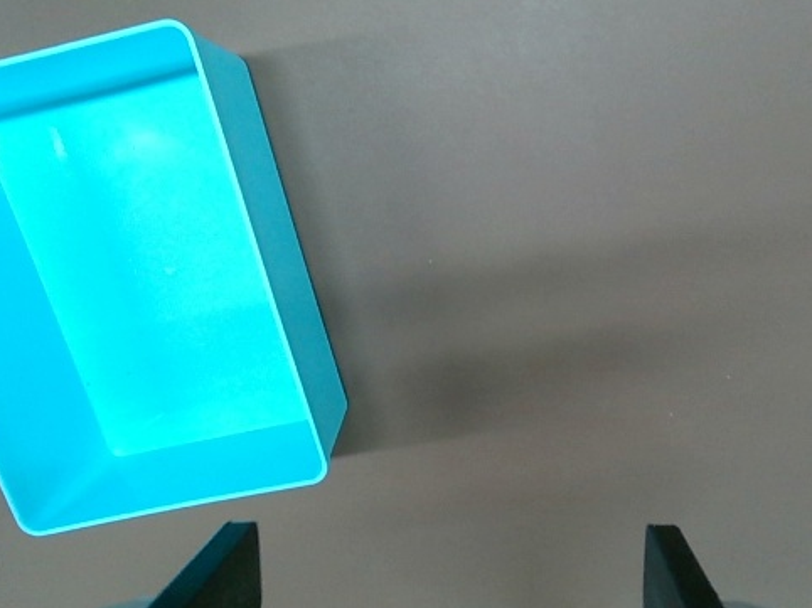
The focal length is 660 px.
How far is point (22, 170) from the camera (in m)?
0.516
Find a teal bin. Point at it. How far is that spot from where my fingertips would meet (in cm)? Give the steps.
Where the fingertips would meet: pixel (456, 538), depth ≈ 16.4 cm
Teal bin: pixel (145, 369), depth ≈ 55.8 cm
Ahead = object depth - fingertip depth = 55.8 - 16.4 = 39.4 cm
Right of the fingertips ≈ -29.2 cm
Down from the fingertips ≈ 0.5 cm
Total distance = sqrt(ahead^2 + right^2 + down^2) = sqrt(39.4^2 + (-29.2)^2 + 0.5^2) = 49.0 cm
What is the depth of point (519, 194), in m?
0.514
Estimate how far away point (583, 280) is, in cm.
53.1
